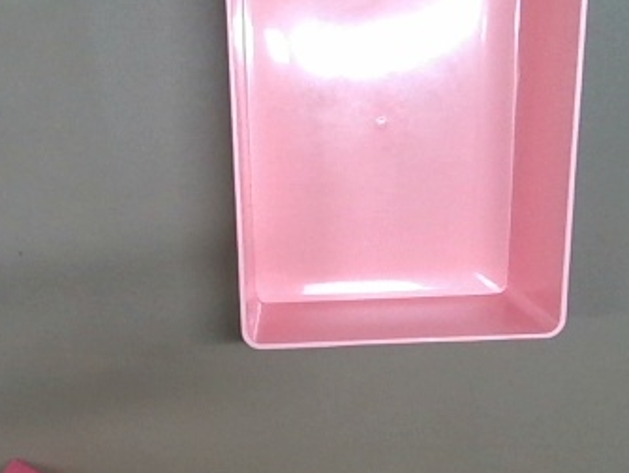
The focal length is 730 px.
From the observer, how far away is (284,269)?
643mm

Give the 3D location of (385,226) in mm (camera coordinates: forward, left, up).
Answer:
(643, -59, 7)

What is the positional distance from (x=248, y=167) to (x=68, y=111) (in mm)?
159

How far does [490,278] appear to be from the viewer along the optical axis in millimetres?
657

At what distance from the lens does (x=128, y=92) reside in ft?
1.990

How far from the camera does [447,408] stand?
0.674 meters

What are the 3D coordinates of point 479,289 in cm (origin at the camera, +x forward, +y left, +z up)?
(65.7, -14.2, -4.8)

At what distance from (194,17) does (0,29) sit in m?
0.160

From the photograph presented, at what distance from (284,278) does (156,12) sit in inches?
9.68

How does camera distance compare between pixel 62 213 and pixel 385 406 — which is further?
pixel 385 406

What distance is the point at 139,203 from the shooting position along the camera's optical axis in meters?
0.622

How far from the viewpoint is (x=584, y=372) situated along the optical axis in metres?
0.676

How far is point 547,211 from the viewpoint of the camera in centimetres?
58.3

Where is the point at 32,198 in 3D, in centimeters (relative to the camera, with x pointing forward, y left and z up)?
(61.4, 24.5, 3.4)

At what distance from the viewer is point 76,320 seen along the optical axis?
63.5cm

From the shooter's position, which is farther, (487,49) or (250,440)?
(250,440)

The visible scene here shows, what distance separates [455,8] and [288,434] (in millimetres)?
391

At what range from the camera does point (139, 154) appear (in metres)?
0.615

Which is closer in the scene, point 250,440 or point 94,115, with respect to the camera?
point 94,115

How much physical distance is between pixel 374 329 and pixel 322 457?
168mm

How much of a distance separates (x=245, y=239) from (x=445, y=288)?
0.639 feet
